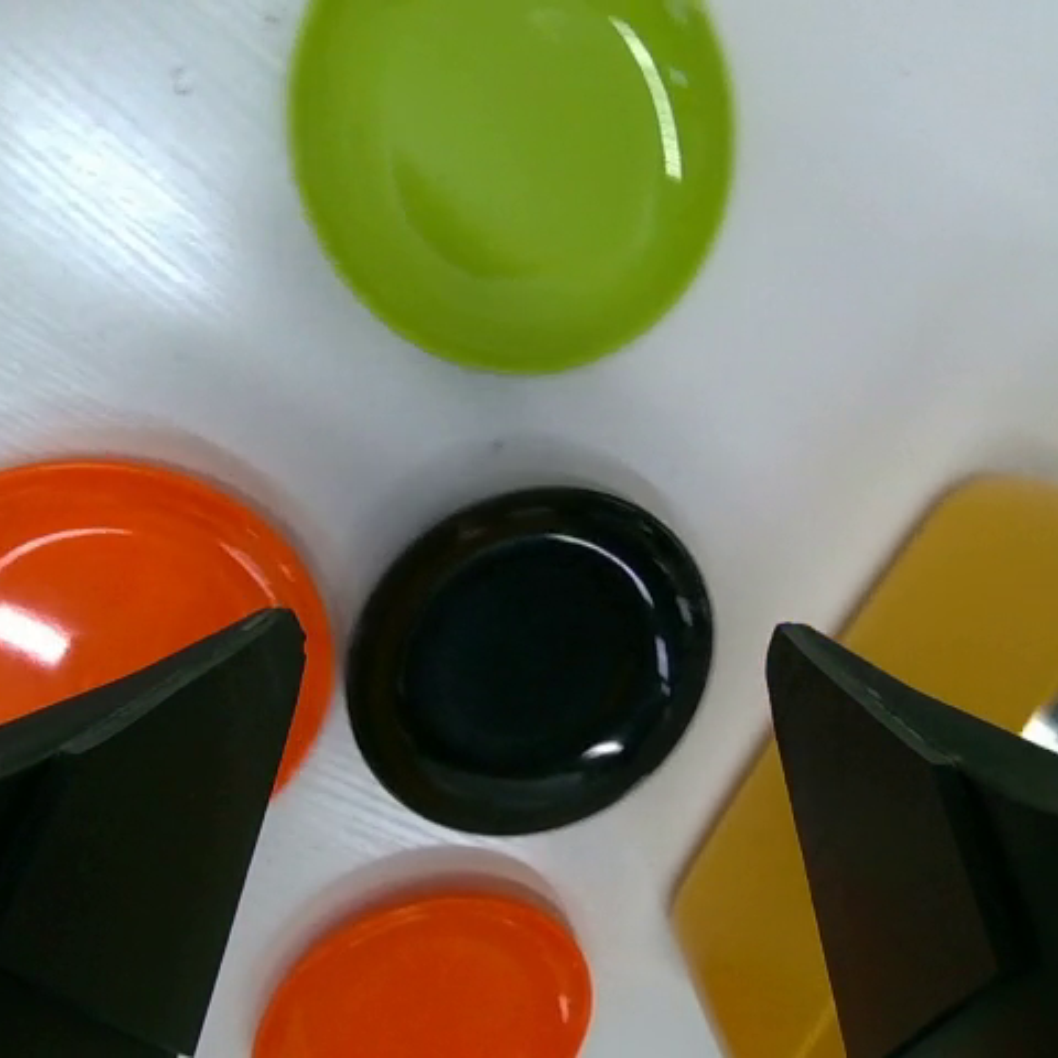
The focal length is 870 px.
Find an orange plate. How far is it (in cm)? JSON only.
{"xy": [439, 975], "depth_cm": 38.4}
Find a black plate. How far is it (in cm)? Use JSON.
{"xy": [532, 649], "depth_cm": 34.6}
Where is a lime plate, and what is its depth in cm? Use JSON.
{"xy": [512, 164], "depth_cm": 29.3}
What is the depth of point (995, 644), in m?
0.318
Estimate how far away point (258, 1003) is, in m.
0.366
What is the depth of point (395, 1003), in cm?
38.2
